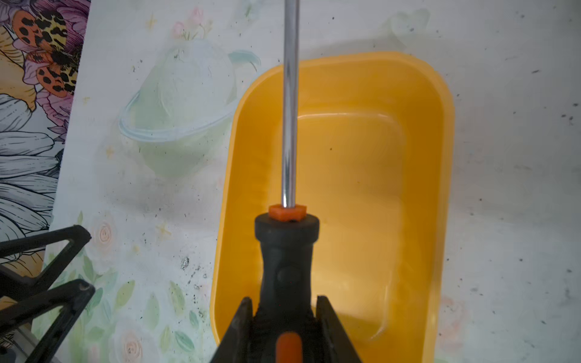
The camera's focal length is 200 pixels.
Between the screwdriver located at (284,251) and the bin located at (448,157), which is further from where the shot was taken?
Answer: the bin
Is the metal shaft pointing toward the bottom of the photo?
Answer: No, the metal shaft points toward the top of the photo.
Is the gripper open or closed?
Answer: Closed around a handle.
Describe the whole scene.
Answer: A gripper holds a screwdriver with a black and orange handle above an empty yellow-orange tray. The tray sits on a pale surface printed with leaves and flowers. A boldly coloured floral pattern and some black bars show at the left edge.
